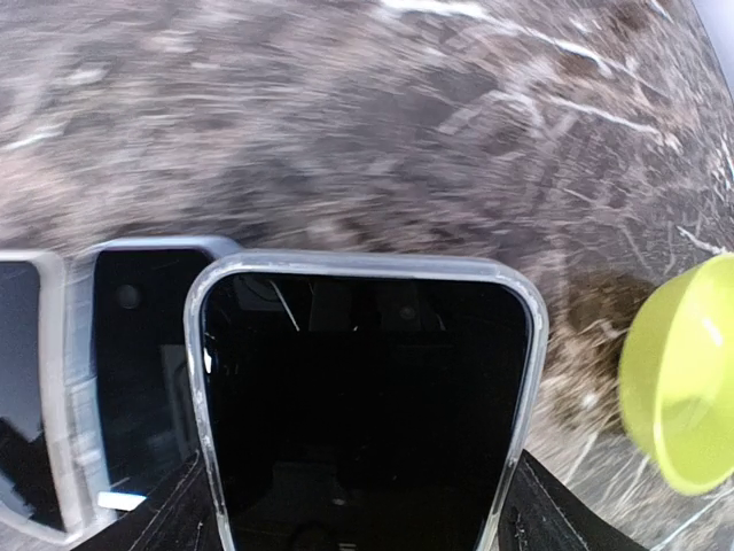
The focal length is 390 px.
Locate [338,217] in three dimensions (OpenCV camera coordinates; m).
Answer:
(-0.007, -0.025, 0.165)

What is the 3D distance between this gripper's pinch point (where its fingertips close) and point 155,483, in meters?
0.110

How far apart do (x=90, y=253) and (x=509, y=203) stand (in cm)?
19.9

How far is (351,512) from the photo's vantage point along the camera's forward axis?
0.288 ft

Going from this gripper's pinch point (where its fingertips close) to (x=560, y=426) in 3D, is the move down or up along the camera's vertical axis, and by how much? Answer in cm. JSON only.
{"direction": "down", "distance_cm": 2.2}

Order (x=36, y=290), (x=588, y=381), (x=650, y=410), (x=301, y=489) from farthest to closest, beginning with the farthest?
(x=588, y=381)
(x=36, y=290)
(x=650, y=410)
(x=301, y=489)

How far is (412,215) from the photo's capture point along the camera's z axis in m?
0.167

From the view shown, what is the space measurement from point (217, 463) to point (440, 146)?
6.04 inches

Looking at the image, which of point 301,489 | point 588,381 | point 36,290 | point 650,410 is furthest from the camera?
point 588,381

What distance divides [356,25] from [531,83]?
0.096 metres

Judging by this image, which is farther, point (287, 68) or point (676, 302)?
point (287, 68)

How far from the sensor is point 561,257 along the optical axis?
17.1cm

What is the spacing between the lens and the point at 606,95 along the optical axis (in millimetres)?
179

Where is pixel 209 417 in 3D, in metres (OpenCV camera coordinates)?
(-0.034, 0.033, 0.083)

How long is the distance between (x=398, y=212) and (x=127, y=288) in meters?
0.121

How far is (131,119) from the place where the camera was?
0.162m

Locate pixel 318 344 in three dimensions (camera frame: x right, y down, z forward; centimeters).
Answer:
(-0.8, 1.5, 8.3)

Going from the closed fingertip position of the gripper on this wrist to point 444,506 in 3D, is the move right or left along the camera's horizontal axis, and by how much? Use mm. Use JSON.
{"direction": "right", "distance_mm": 22}

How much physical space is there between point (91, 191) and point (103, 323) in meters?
0.066

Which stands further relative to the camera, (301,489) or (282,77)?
(282,77)

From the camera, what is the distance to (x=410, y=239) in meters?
0.167

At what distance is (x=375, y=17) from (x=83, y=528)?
30.7 centimetres

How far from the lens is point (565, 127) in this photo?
17.5 cm

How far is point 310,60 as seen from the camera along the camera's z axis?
6.65 inches

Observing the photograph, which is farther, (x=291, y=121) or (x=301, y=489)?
(x=291, y=121)

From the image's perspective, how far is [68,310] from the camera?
154 millimetres

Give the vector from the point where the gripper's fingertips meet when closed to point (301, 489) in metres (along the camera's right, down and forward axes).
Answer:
(-0.014, 0.000, -0.007)
